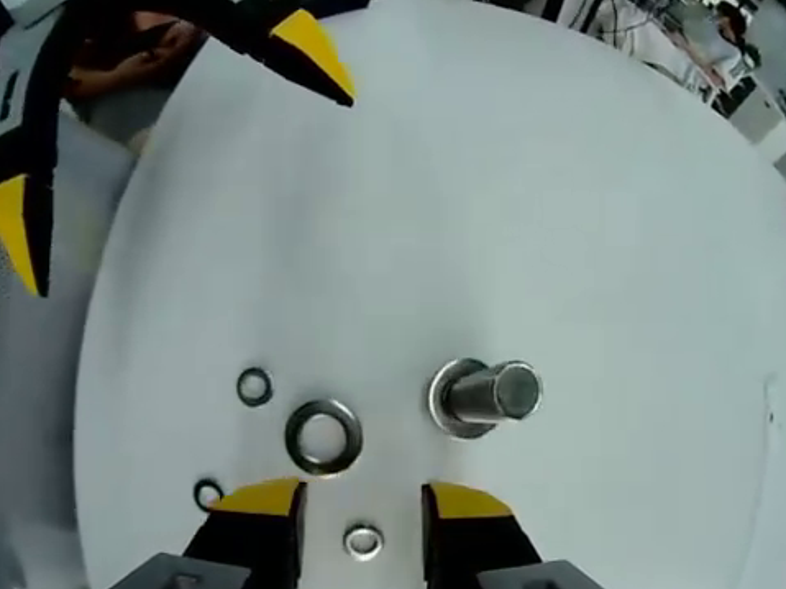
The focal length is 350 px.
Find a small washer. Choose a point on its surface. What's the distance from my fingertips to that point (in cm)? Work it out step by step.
Where the fingertips would meet: pixel (361, 491), depth ~ 12.5 cm
Small washer: pixel (325, 468), depth ~ 15.3 cm
Forward = object depth - fingertip depth = 15.3 - 12.5 = 2.8 cm
Right of the fingertips ~ -1.6 cm
Down from the fingertips ~ 0.1 cm
Distance = sqrt(forward**2 + right**2 + down**2) = sqrt(2.8**2 + (-1.6)**2 + 0.1**2) = 3.2 cm
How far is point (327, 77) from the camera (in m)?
0.112
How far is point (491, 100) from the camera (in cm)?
20.3
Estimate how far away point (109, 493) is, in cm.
15.2
